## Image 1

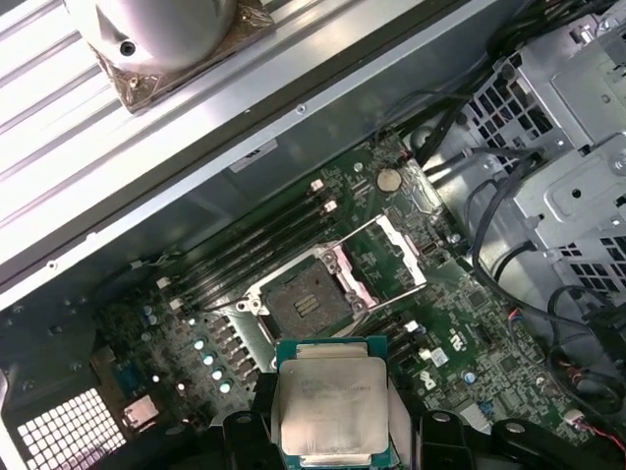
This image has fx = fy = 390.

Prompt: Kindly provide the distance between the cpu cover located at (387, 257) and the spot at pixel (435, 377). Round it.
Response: 4 in

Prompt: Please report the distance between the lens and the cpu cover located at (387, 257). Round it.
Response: 13 in

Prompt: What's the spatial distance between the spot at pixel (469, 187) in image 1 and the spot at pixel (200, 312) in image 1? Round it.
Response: 10 in

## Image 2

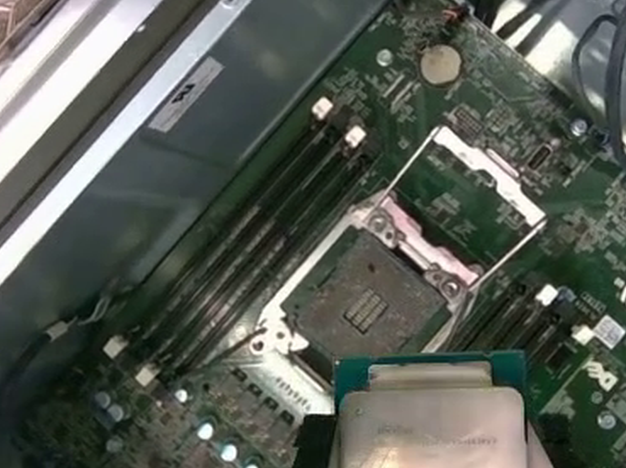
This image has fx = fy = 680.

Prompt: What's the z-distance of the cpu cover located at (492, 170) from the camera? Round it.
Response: 12 in

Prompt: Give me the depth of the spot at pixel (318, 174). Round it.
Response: 13 in

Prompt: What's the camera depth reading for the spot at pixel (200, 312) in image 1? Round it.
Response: 13 in

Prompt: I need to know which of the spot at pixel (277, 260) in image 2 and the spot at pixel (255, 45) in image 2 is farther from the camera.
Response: the spot at pixel (277, 260) in image 2

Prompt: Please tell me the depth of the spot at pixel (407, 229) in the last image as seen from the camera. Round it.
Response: 12 in

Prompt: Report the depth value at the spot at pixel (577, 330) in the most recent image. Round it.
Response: 12 in

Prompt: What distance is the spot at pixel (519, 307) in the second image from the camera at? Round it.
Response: 12 in

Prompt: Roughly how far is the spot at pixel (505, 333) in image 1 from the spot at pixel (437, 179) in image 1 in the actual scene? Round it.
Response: 6 in

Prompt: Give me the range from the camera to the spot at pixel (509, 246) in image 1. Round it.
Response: 13 in

